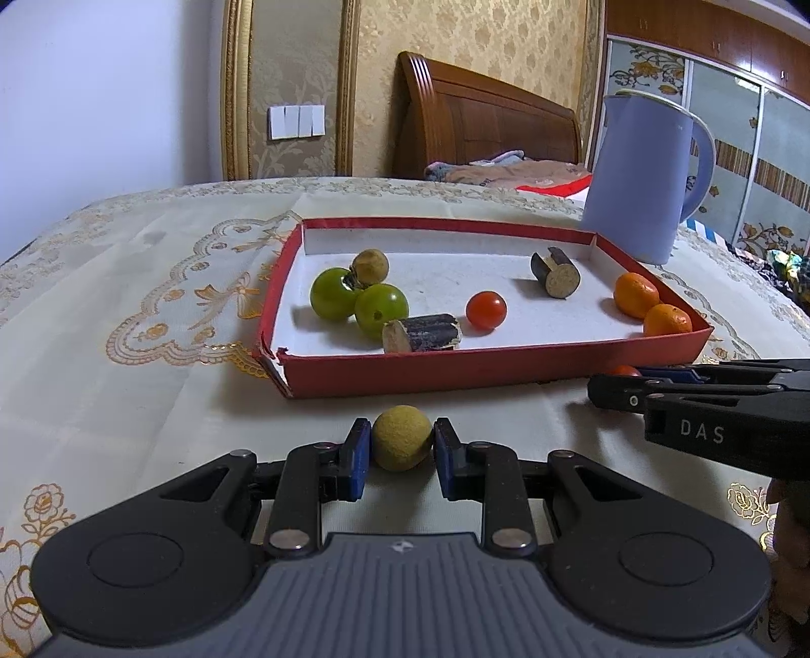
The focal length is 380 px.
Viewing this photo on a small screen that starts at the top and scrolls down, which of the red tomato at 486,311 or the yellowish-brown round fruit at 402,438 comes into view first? the red tomato
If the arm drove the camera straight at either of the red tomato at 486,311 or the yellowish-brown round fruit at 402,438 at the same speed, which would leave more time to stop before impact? the red tomato
